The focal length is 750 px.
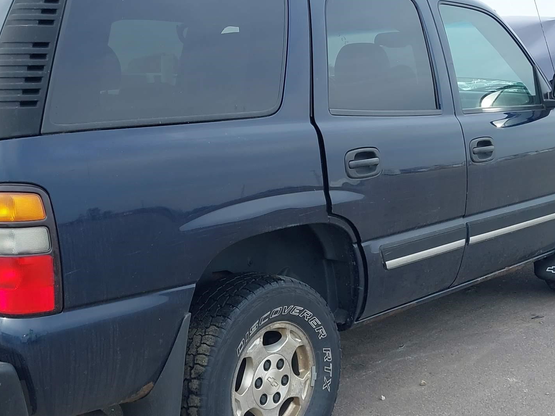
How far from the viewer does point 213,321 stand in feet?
8.33

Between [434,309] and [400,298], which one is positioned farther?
[434,309]

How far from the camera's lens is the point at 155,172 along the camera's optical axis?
2.29 meters

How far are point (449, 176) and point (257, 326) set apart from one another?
51.4 inches

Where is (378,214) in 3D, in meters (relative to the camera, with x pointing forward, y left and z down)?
(3.11, -0.42, 0.03)

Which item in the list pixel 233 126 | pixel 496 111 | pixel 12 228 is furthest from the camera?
pixel 496 111

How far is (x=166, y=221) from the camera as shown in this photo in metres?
2.31

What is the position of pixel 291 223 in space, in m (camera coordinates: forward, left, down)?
(2.73, -0.05, 0.06)

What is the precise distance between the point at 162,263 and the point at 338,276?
109cm

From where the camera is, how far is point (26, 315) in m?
2.08

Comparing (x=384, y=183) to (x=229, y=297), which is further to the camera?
(x=384, y=183)

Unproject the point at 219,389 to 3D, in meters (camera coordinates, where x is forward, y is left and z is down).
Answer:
(2.53, 0.20, 0.62)

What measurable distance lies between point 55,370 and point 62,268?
300mm

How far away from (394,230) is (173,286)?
1196mm

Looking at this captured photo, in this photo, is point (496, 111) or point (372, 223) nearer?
point (372, 223)

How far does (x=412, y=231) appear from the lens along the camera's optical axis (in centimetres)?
332

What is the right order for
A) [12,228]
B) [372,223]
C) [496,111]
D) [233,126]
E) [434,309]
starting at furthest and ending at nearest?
[434,309]
[496,111]
[372,223]
[233,126]
[12,228]

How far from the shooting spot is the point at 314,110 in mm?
2901

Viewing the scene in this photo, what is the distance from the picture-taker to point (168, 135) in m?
2.38

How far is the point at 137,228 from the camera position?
224 centimetres

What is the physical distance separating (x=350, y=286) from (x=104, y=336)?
4.16 ft

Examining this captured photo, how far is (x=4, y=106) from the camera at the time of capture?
6.86ft

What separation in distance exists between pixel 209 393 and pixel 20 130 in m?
1.06
